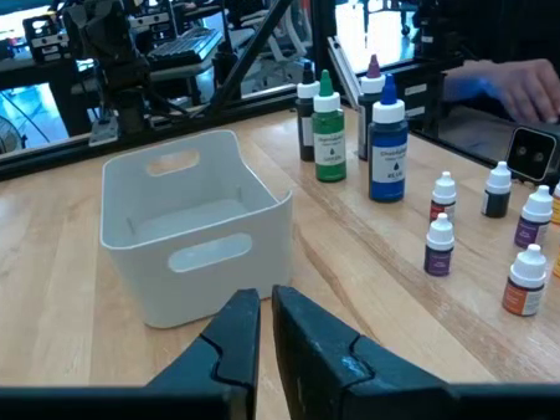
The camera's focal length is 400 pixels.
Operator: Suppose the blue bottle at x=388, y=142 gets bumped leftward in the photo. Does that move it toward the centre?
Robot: yes
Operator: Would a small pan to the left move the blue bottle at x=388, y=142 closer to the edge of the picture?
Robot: yes
